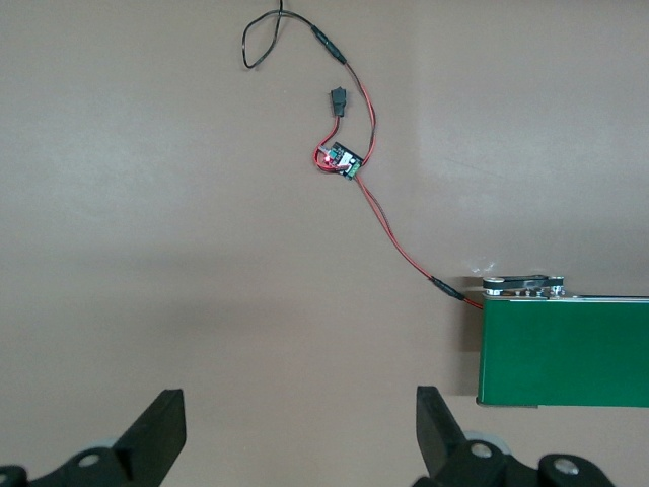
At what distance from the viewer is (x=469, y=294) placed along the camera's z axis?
59.5 centimetres

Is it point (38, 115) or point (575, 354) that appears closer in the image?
point (575, 354)

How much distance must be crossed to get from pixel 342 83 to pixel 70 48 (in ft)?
1.293

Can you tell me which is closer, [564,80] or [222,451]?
[564,80]

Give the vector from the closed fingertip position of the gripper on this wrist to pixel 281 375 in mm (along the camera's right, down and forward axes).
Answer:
(-62, 139, 452)

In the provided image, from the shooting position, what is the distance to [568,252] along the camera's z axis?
1.916ft

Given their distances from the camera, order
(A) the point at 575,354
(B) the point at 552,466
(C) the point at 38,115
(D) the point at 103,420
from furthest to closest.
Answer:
1. (D) the point at 103,420
2. (C) the point at 38,115
3. (A) the point at 575,354
4. (B) the point at 552,466

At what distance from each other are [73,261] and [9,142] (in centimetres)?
19.5

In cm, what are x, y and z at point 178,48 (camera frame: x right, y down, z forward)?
(-21.3, -28.6, 55.8)

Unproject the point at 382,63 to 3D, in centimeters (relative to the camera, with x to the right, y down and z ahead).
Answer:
(7.8, -26.3, 55.7)

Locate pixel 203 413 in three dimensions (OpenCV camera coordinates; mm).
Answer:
(-199, 265, 626)

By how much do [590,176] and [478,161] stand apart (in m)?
0.167

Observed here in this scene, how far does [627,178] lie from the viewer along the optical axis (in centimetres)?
56.9

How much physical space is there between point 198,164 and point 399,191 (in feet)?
0.980

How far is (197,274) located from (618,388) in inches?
24.36

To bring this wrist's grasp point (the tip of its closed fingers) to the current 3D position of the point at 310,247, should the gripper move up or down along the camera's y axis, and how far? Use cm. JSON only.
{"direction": "up", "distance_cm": 6.4}

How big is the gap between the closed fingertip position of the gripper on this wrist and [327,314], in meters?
0.440

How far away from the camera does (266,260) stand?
59.5cm

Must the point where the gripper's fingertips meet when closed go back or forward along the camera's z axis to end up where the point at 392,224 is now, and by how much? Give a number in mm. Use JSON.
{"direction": "forward", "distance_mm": 421}

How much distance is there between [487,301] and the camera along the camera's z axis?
532 mm

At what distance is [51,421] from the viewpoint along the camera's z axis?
2.072 ft

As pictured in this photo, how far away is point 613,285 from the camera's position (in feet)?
1.932

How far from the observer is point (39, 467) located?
64.1 centimetres

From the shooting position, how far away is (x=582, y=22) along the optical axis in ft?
1.788

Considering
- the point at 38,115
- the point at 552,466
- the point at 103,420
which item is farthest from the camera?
the point at 103,420

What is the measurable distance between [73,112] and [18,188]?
144 mm

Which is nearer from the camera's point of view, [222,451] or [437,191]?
[437,191]
